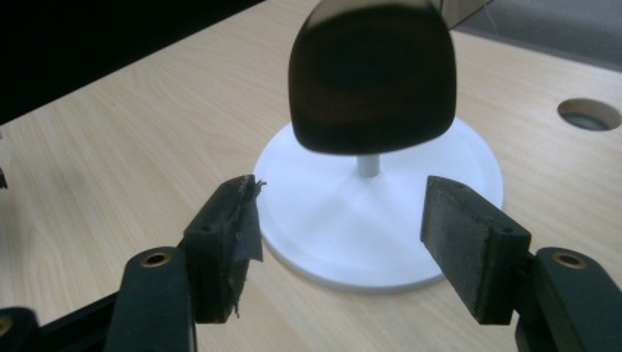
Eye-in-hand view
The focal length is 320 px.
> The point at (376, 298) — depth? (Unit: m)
0.216 metres
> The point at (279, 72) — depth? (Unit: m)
0.427 metres
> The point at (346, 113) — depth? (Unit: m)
0.158 metres
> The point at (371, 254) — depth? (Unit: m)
0.226 metres
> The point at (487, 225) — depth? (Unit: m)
0.072 metres
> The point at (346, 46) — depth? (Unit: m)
0.141 metres
